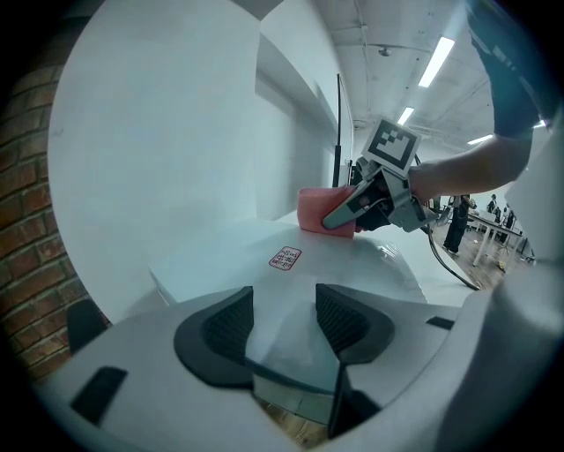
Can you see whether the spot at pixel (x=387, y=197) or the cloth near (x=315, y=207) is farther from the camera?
In terms of distance to the camera, between the spot at pixel (x=387, y=197) and the cloth near (x=315, y=207) the larger belongs to the cloth near (x=315, y=207).
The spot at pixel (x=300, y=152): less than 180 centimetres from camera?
yes
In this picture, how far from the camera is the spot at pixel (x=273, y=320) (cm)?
The camera is separated from the spot at pixel (x=273, y=320) by 9.1 centimetres.
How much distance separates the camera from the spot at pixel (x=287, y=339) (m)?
In camera coordinates, the spot at pixel (x=287, y=339) has a depth of 0.077 metres.
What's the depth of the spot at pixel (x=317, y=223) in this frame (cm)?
In this image, the depth of the spot at pixel (x=317, y=223) is roughly 22.5 centimetres.
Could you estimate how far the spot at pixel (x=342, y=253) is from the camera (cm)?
The spot at pixel (x=342, y=253) sits 14.7 centimetres from the camera.
